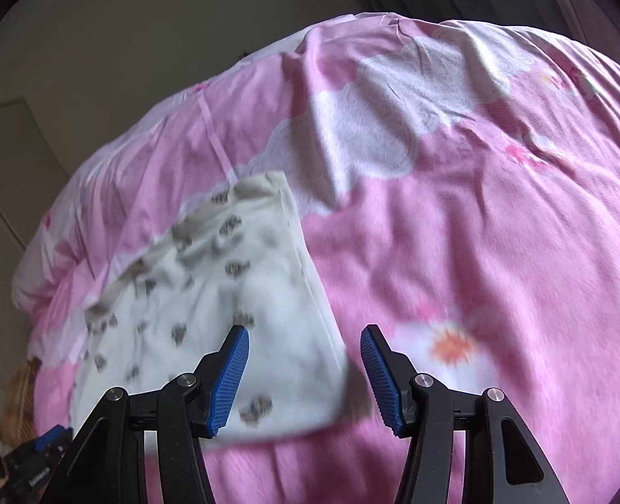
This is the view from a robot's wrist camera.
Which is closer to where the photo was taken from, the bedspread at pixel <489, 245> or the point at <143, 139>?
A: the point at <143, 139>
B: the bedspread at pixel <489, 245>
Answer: B: the bedspread at pixel <489, 245>
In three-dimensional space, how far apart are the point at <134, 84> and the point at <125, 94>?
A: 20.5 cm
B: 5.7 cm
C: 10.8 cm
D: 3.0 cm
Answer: C: 10.8 cm
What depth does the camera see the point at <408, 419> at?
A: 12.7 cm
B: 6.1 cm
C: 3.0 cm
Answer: B: 6.1 cm
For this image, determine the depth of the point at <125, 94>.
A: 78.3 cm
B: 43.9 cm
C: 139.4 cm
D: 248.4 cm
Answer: C: 139.4 cm
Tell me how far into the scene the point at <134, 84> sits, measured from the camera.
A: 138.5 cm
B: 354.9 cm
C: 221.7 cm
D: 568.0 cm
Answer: A: 138.5 cm
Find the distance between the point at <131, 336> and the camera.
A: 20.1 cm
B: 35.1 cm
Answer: A: 20.1 cm
